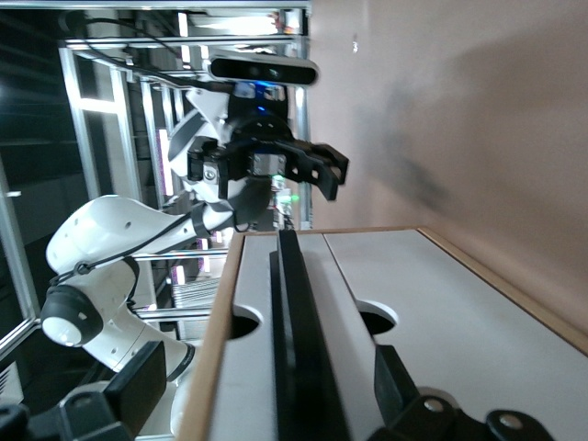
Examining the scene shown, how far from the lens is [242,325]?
217 millimetres

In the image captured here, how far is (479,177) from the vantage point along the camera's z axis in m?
0.265

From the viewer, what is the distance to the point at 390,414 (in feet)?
0.406

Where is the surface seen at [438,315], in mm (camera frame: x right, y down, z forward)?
(82, 54, 204)

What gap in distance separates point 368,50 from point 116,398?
563 millimetres

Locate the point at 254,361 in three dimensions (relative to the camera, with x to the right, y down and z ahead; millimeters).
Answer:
(-21, 68, 173)

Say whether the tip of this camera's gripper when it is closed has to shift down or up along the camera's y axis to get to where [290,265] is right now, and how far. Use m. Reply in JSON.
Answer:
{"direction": "up", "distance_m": 0.033}

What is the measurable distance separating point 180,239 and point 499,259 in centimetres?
40.0

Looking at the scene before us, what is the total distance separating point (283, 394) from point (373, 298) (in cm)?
10.2

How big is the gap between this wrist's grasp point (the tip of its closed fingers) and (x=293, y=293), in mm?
37

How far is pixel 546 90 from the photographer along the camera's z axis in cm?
19.4

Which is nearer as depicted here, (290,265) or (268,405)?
(268,405)

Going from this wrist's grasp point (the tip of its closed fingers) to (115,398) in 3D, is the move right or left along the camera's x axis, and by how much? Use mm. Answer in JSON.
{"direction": "left", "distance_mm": 47}

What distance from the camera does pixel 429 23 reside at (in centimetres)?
33.5

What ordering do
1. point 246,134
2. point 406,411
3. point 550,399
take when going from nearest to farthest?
point 406,411
point 550,399
point 246,134

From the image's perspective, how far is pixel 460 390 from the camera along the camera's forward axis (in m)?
0.149

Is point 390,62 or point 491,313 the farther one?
point 390,62

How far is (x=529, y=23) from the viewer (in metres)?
0.204

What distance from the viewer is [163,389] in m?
0.149

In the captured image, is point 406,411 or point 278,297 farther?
point 278,297

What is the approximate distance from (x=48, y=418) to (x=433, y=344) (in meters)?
0.161

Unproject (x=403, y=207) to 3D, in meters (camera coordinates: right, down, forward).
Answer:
(0.129, -0.018, 0.428)

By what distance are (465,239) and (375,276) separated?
0.297ft

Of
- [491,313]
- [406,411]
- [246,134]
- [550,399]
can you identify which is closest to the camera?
[406,411]

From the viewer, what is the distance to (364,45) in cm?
56.6

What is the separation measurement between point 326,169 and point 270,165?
6.1cm

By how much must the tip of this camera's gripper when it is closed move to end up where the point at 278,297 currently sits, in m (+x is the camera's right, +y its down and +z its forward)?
(0.000, -0.012, 0.060)
